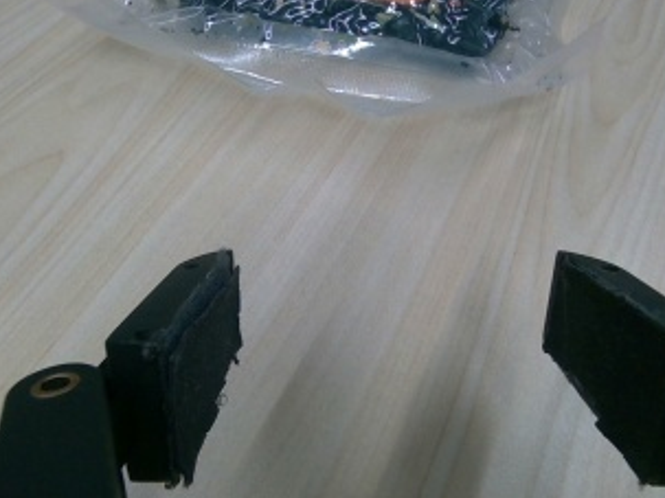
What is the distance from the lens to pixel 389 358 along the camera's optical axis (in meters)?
0.130

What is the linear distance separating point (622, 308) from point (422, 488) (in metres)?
0.067

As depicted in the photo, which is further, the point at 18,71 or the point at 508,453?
the point at 18,71

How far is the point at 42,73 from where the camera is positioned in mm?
191

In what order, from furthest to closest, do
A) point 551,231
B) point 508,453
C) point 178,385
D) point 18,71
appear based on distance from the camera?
point 18,71
point 551,231
point 508,453
point 178,385

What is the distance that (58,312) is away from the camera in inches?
5.49

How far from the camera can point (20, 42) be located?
0.656 ft

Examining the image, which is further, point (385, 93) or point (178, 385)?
point (385, 93)

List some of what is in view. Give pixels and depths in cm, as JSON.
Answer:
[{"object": "bag", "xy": [358, 23], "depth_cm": 18.9}]

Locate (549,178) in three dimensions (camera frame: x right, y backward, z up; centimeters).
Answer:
(7.4, -15.9, 2.4)

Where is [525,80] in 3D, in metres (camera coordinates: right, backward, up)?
(0.075, -0.182, 0.066)

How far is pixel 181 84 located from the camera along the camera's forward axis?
0.186 m

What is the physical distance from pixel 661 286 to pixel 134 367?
145mm

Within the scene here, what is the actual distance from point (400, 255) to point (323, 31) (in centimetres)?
10.4

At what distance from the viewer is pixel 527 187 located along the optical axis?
15.7 centimetres

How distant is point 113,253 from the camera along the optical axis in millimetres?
149

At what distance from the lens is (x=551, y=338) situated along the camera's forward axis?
9.5 cm

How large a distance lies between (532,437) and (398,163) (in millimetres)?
94
